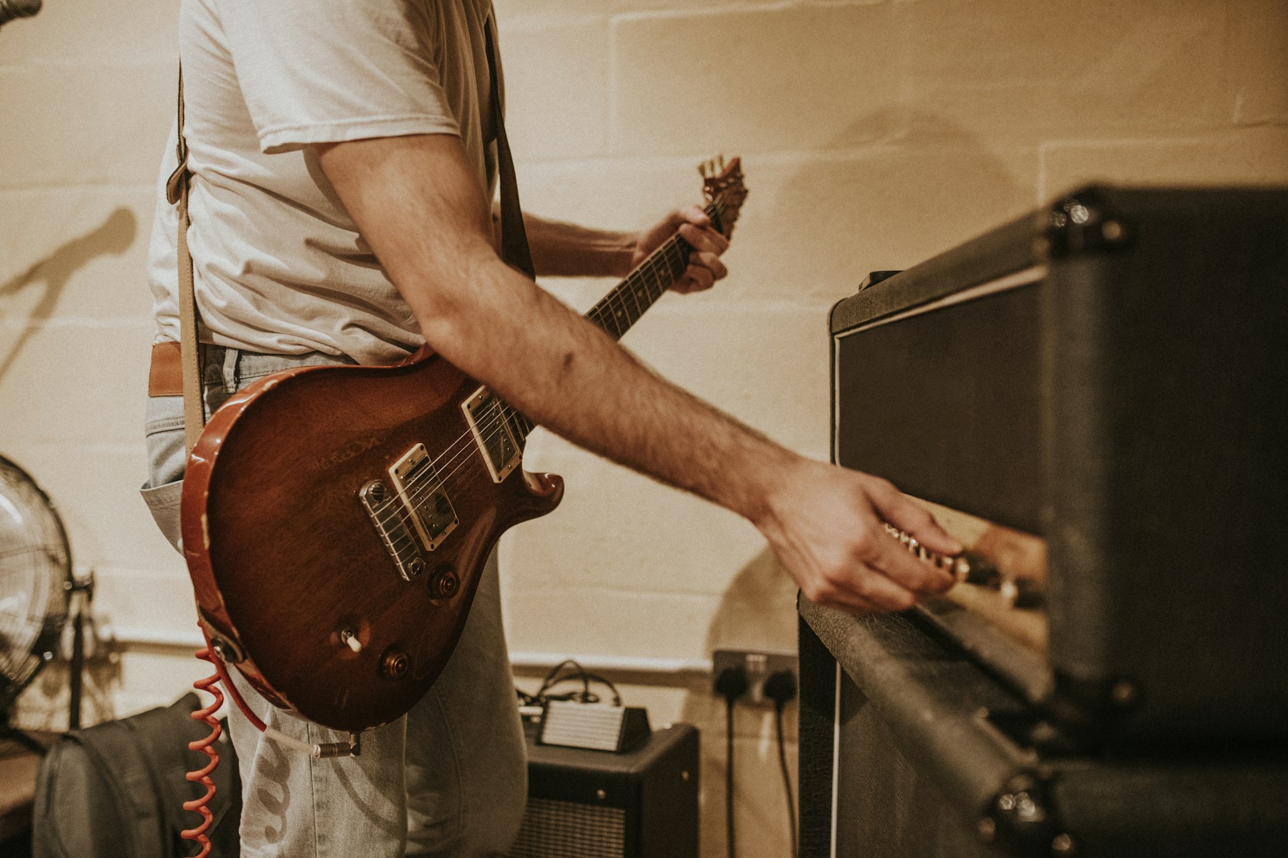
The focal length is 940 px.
the electric guitar at (371, 510) est. width: 0.35 m
